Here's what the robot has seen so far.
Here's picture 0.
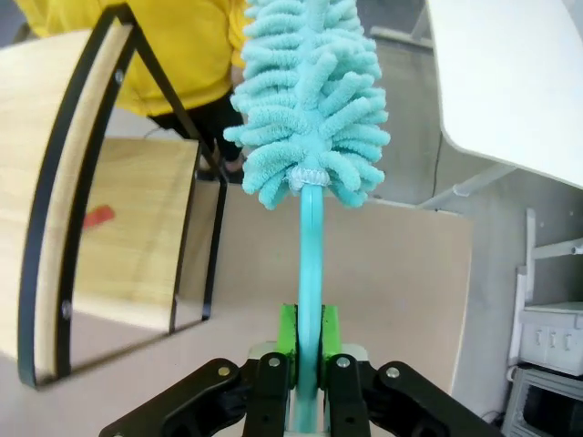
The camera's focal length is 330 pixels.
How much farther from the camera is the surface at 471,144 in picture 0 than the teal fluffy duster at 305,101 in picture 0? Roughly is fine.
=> 39 cm.
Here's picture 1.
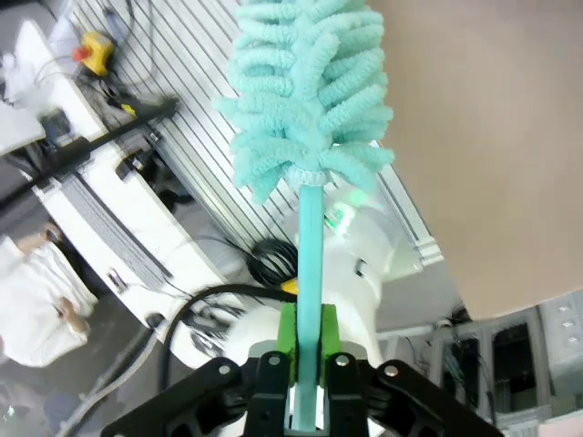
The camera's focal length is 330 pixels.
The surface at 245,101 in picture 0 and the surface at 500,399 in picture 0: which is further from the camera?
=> The surface at 500,399 in picture 0.
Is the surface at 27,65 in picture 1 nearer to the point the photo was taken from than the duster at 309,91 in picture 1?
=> No.
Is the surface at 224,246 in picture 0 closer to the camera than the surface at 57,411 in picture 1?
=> Yes.
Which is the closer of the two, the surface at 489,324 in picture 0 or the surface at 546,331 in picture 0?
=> The surface at 546,331 in picture 0.
